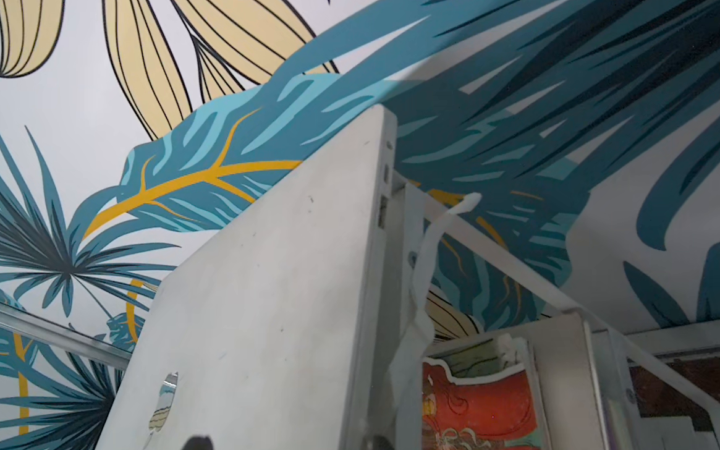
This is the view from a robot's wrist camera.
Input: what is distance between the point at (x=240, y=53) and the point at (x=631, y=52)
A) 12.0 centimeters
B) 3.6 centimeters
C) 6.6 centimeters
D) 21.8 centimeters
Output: D
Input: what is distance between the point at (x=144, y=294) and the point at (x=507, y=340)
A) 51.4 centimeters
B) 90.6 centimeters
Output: A
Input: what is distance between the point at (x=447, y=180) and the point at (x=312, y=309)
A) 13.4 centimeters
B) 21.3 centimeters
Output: B
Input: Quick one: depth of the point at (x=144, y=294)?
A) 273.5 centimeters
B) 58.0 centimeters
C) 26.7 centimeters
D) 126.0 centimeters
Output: B
